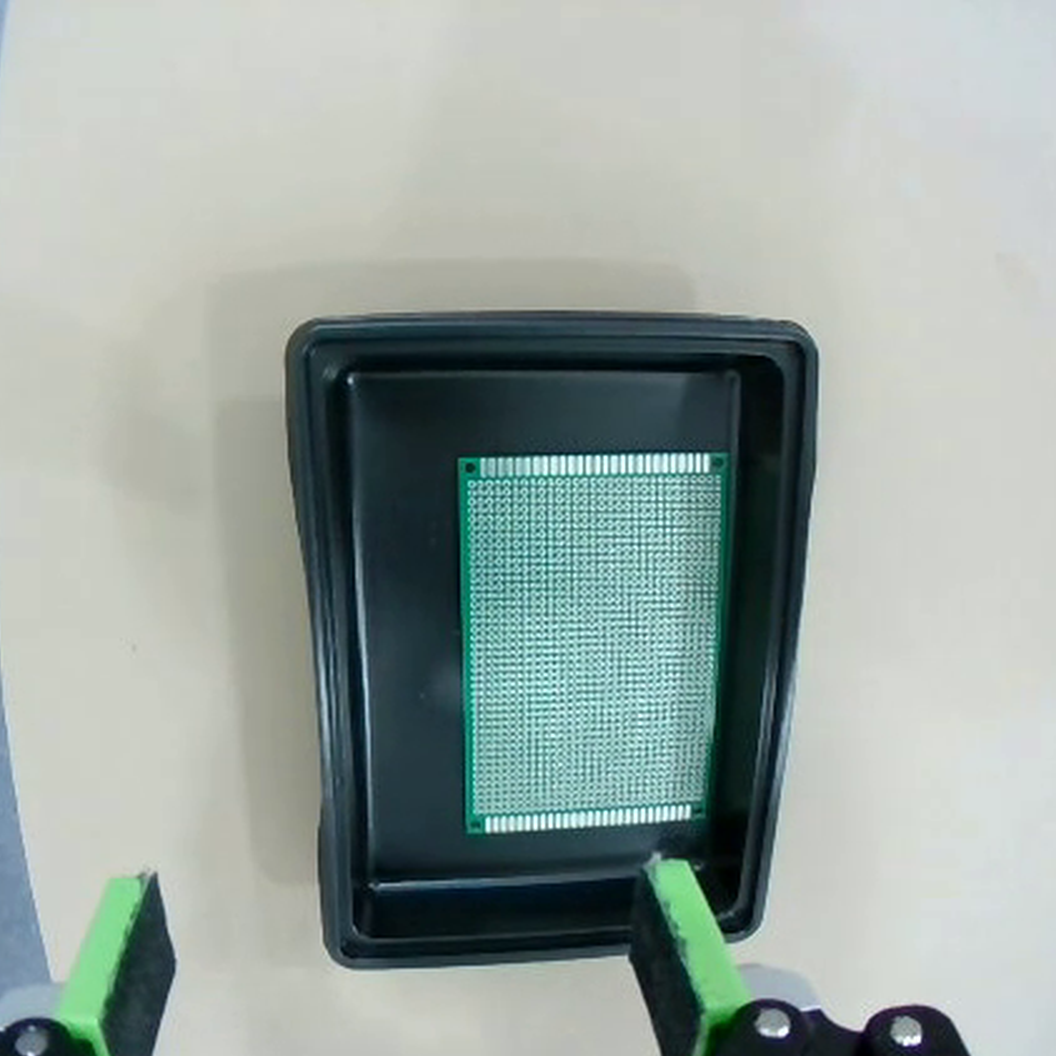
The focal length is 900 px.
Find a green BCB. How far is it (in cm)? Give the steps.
Location: (594, 646)
Opposite edges: (464, 644), (719, 644)
Apparent size = 719 - 464 = 255 px
Actual size: about 7.9 cm
Distance = focal length * actual size / apparent size = 900 * 7.9 / 255 = 27.9 cm
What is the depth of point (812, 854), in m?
0.290
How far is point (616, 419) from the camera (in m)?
0.244
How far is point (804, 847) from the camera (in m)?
0.290
